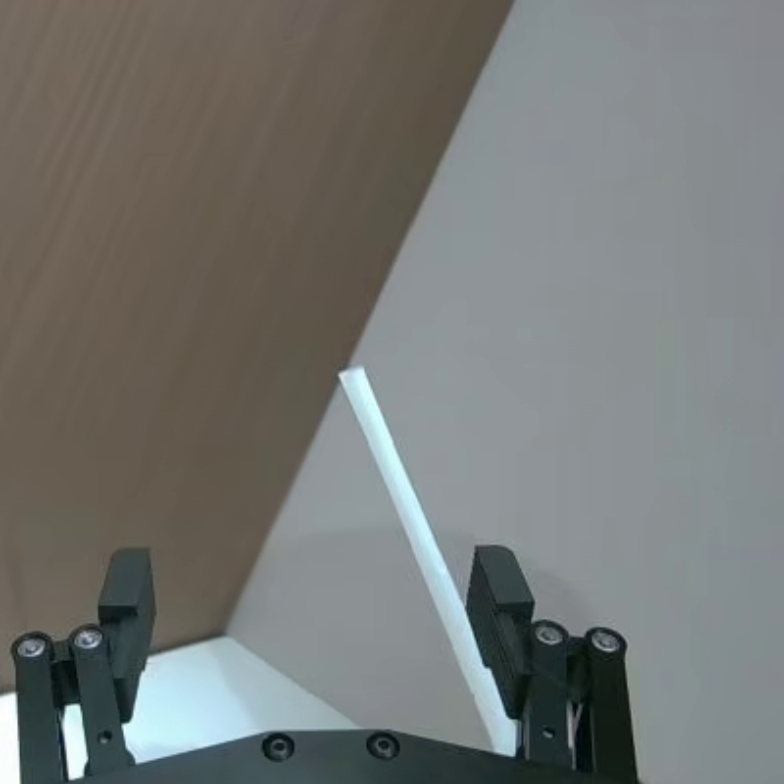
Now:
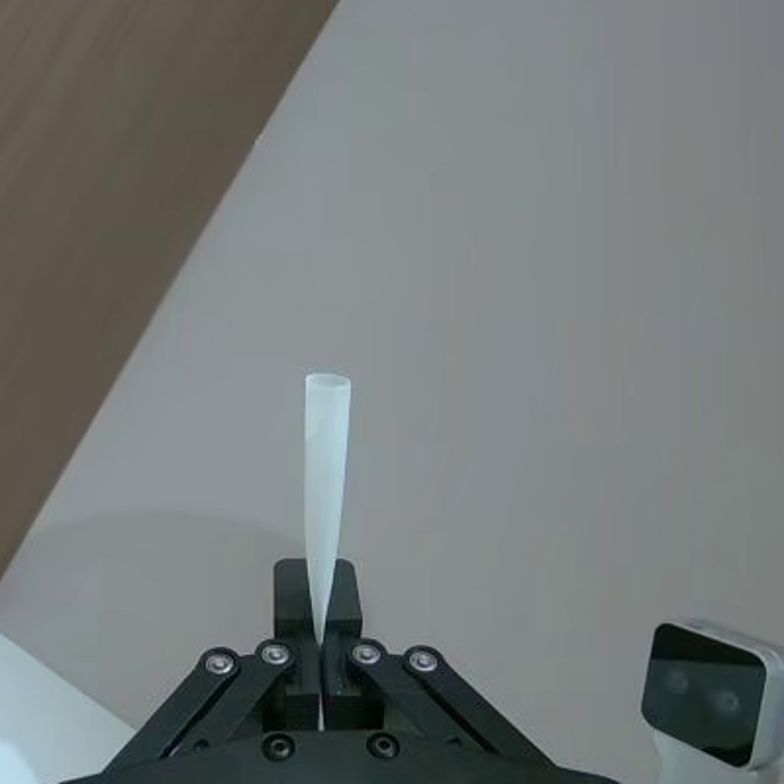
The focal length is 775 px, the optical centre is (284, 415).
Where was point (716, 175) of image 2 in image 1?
out of view
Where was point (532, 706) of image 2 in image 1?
[775, 712]
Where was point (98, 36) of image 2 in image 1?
[281, 119]
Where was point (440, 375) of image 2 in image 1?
[638, 376]
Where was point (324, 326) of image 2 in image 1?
[515, 341]
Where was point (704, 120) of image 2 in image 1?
out of view
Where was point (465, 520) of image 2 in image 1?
[680, 520]
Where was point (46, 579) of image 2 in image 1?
[278, 595]
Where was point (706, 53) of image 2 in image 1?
out of view
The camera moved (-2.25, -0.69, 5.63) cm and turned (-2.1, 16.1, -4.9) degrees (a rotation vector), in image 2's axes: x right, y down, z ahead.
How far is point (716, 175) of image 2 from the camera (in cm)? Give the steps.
In image 1: out of view, so can't triangulate
Depth by eye ≈ 64.0 cm
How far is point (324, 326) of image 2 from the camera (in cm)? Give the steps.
In image 1: (515, 341)
Lens distortion: small
Without the rotation = (515, 341) rotated by (2.1, -16.1, 4.9) degrees = (298, 326)
Disparity in x = 298 − 324 = -26 px
Pixels from centre = 298 − 284 = 14 px
Depth = (focal length × move right − pixels from centre × move ahead) / disparity = (775 × (-2.25) − 14 × 5.63) / (-26) = (-1743.75 − 78.82) / (-26) = -1822.57 / (-26) = 70.1 cm
